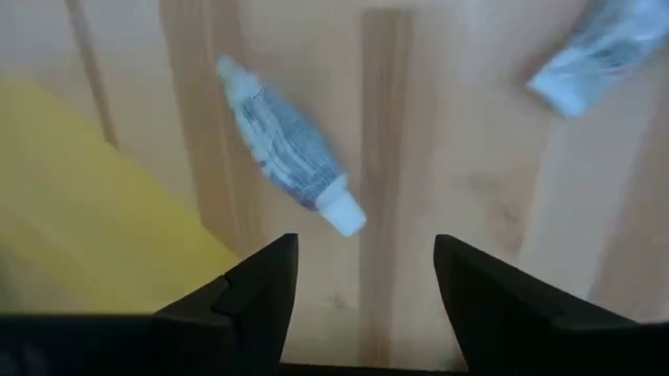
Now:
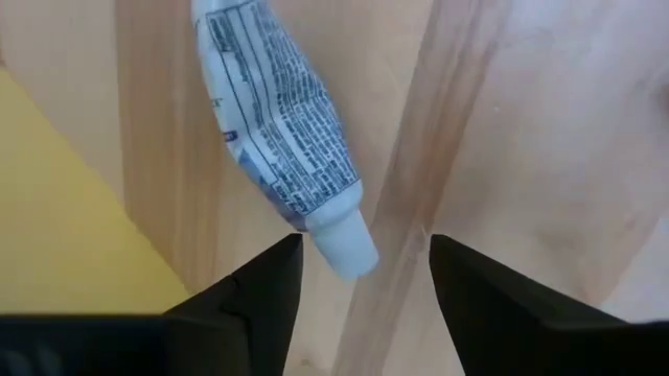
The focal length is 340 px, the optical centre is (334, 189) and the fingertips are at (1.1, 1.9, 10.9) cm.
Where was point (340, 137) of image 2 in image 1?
[326, 149]
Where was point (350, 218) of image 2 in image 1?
[343, 196]
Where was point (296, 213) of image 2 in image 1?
[308, 200]
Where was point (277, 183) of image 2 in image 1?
[294, 184]
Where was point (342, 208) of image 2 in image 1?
[336, 191]
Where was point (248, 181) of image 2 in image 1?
[276, 188]
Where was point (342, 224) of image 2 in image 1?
[338, 201]
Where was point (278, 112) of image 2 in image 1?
[286, 142]
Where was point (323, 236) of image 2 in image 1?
[327, 210]
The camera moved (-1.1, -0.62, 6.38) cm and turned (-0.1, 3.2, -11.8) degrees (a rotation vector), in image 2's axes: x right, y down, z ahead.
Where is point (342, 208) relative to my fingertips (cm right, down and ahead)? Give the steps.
In image 1: (336, 191)
Lens distortion: small
With the camera's turn undone = (336, 191) rotated by (0.1, -3.2, 11.8) degrees = (317, 189)
Shift in x = 317 - 342 = -25 px
Pixels from centre = 317 - 334 = -17 px
Depth = (focal length * move right - pixels from centre * move ahead) / shift = (340 * (-1.1) - (-17) * 6.38) / (-25) = (-374 - (-108.46)) / (-25) = -265.54 / (-25) = 10.6 cm
Right of the camera = (x - centre x) * depth / focal length = (342 - 334) * 10.6 / 340 = 0.2 cm
Down from the camera = (y - centre y) * depth / focal length = (208 - 189) * 10.6 / 340 = 0.6 cm
Offset = (right, down, depth) - fingertips = (0.2, 0.6, 10.6) - (1.1, 1.9, 10.9) = (-0.9, -1.3, -0.3) cm
Between the fingers? maybe
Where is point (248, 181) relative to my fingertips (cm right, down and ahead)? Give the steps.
In image 1: (276, 188)
Lens distortion: small
With the camera's turn undone = (276, 188) rotated by (0.1, -3.2, 11.8) degrees = (258, 173)
Shift in x = 258 - 248 = 10 px
Pixels from centre = 258 - 334 = -76 px
Depth = (focal length * move right - pixels from centre * move ahead) / shift = (340 * (-1.1) - (-76) * 6.38) / 10 = (-374 - (-484.88)) / 10 = 110.88 / 10 = 11.1 cm
Right of the camera = (x - centre x) * depth / focal length = (248 - 334) * 11.1 / 340 = -2.8 cm
Down from the camera = (y - centre y) * depth / focal length = (181 - 189) * 11.1 / 340 = -0.3 cm
Offset = (right, down, depth) - fingertips = (-2.8, -0.3, 11.1) - (1.1, 1.9, 10.9) = (-3.9, -2.2, 0.2) cm
Between the fingers? no
